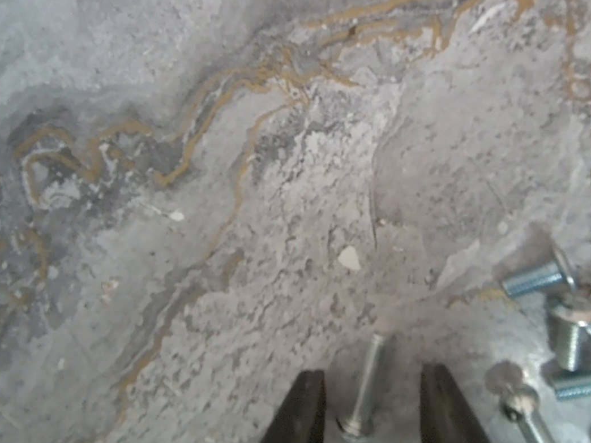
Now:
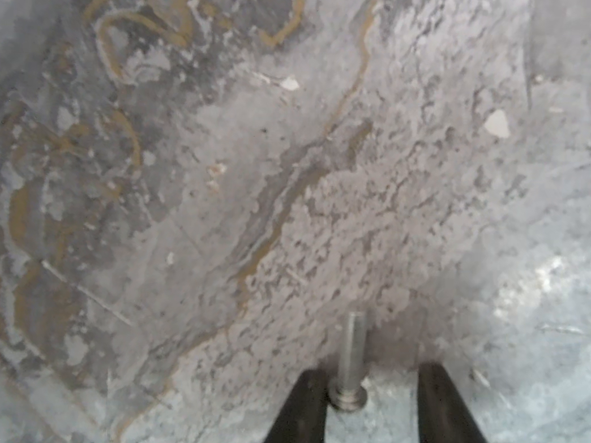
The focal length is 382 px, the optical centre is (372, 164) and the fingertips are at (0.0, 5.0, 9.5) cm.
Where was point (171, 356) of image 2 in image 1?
out of view
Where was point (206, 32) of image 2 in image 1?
[111, 171]
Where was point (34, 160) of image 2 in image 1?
out of view
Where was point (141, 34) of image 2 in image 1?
[59, 169]
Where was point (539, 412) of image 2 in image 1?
out of view
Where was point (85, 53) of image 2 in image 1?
[12, 182]
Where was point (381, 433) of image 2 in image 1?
out of view
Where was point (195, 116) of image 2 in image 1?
[96, 238]
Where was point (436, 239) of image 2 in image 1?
[297, 358]
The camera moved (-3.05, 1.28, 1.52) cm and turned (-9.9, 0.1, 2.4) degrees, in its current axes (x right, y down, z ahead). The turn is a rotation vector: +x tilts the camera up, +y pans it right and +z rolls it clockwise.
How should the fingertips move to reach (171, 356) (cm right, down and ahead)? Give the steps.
Same point in image 1: out of view, so can't triangulate
Estimated depth: about 9.1 cm
Right of the camera: about -4.8 cm
Down from the camera: about 4.3 cm
From the fingertips = (right, down, depth) - fingertips = (-4.8, 4.3, 9.1) - (0.0, 5.0, 9.5) = (-4.8, -0.7, -0.4) cm
Between the fingers? maybe
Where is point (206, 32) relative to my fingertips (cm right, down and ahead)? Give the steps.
Same point in image 1: (111, 171)
Lens distortion: small
Without the rotation = (111, 171) rotated by (9.9, -0.1, -2.4) degrees = (107, 116)
Shift in x = 107 - 206 = -99 px
Pixels from centre = 107 - 372 = -265 px
Depth = (focal length * move right - pixels from centre * move ahead) / shift = (382 * (-3.05) - (-265) * 1.52) / (-99) = (-1165.1 - (-402.8)) / (-99) = -762.3 / (-99) = 7.7 cm
Right of the camera: about -3.4 cm
Down from the camera: about -2.5 cm
From the fingertips = (right, down, depth) - fingertips = (-3.4, -2.5, 7.7) - (0.0, 5.0, 9.5) = (-3.4, -7.5, -1.8) cm
Between the fingers? no
